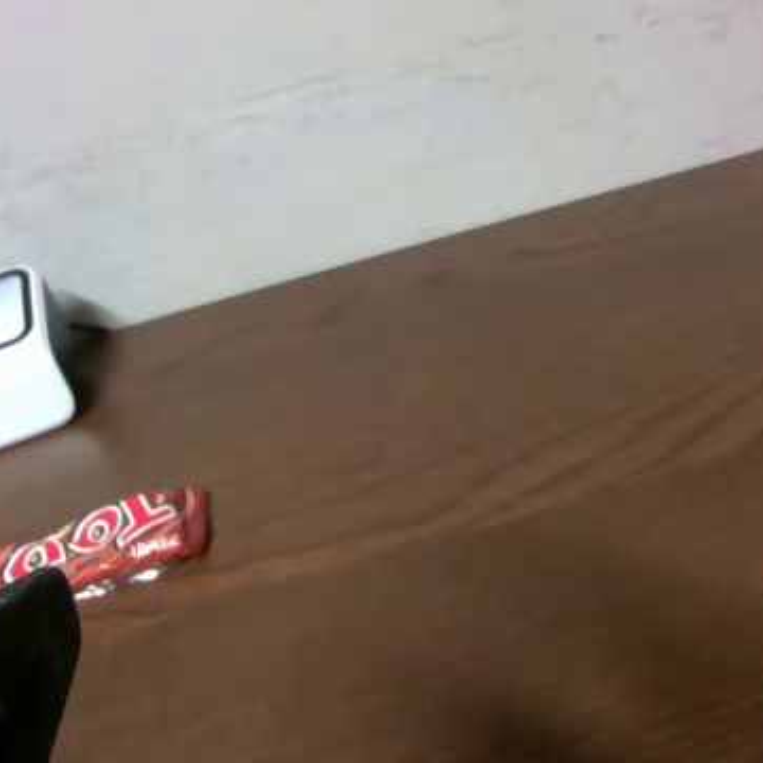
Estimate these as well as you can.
Moving straight along its axis, the tool tip reaches the level of the red wrapper seen at <140, 533> after 204 millimeters.
Horizontally, the red wrapper seen at <140, 533> is offset from the gripper to the left.
